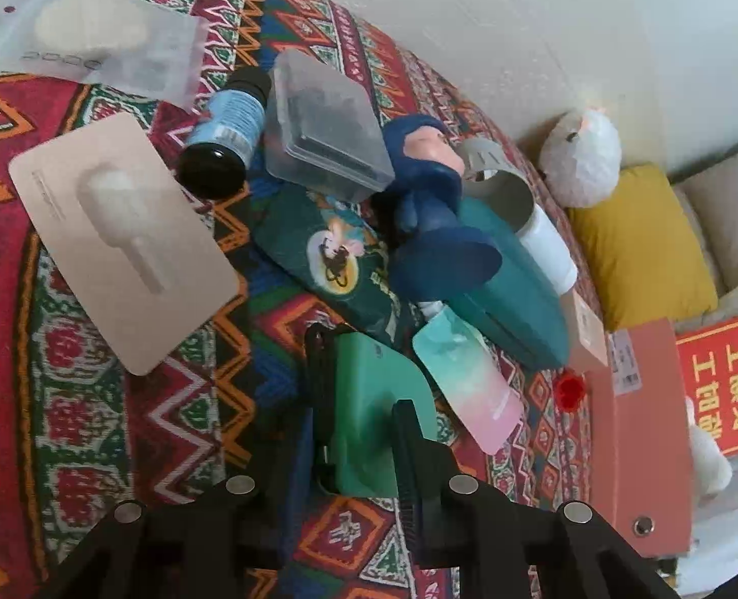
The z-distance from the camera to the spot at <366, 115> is 16.8cm.
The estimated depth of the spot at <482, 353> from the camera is 19.7cm.
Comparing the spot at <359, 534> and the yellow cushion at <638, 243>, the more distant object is the yellow cushion at <638, 243>.
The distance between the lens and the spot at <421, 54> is 39.5cm.
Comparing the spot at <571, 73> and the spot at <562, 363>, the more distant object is the spot at <571, 73>.
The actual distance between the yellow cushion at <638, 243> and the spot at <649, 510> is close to 52.0cm.
